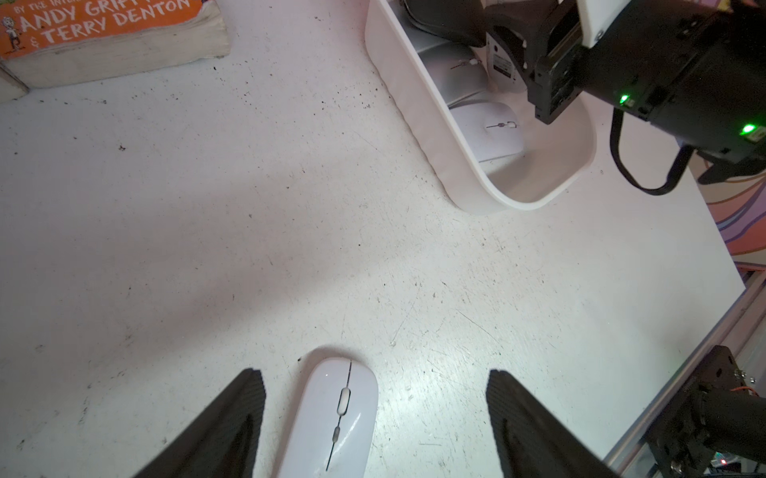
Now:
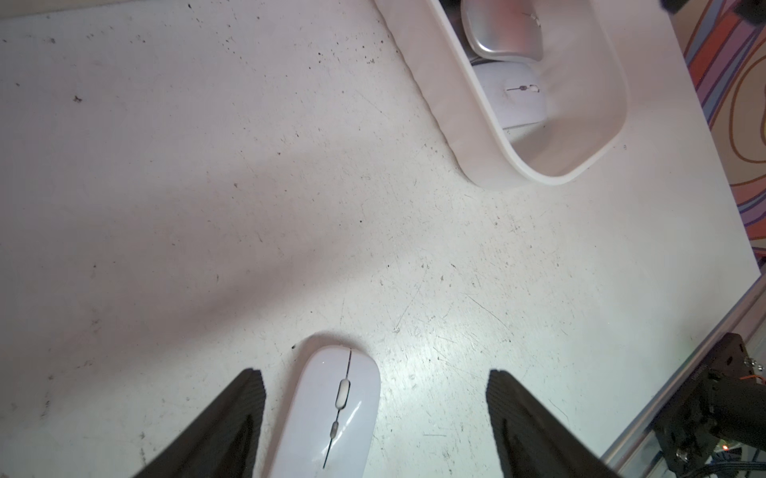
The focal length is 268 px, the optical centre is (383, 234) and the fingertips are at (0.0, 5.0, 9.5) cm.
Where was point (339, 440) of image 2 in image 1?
[340, 445]
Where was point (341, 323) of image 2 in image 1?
[342, 337]
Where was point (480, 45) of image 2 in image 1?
[460, 91]
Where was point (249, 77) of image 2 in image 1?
[263, 124]
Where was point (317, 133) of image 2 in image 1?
[320, 169]
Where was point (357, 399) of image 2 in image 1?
[357, 409]
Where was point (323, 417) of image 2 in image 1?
[325, 423]
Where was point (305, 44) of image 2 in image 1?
[310, 94]
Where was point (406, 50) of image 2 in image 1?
[397, 95]
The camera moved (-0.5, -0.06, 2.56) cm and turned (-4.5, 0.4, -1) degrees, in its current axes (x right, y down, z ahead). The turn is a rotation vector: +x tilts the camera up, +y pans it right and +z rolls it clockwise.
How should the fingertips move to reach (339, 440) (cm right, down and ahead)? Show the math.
Same point in image 1: (340, 445)
Lens distortion: small
Corrected for the turn = (340, 445) rotated by (4.5, -0.4, 1) degrees = (337, 412)
Disparity in y = 412 − 440 = -28 px
Pixels from centre = 412 − 234 = 178 px
Depth = (focal length × move down − pixels from centre × move ahead) ÷ disparity = (268 × (-0.06) − 178 × 2.56) ÷ (-28) = (-16.08 − 455.68) ÷ (-28) = -471.76 ÷ (-28) = 16.8 cm
Right of the camera ≈ -2.8 cm
Down from the camera ≈ 12.1 cm
Offset = (right, down, depth) − fingertips = (-2.8, 12.1, 16.8) − (0.0, 5.0, 9.5) = (-2.8, 7.1, 7.3) cm
Between the fingers? no
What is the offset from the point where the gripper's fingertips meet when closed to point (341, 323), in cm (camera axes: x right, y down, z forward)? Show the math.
Same point in image 1: (342, 337)
Lens distortion: small, but non-square pixels can throw off triangulation
Estimated depth ≈ 19.5 cm
Right of the camera ≈ -3.1 cm
Down from the camera ≈ 6.1 cm
Offset = (right, down, depth) − fingertips = (-3.1, 6.1, 19.5) − (0.0, 5.0, 9.5) = (-3.1, 1.1, 10.0) cm
Between the fingers? no
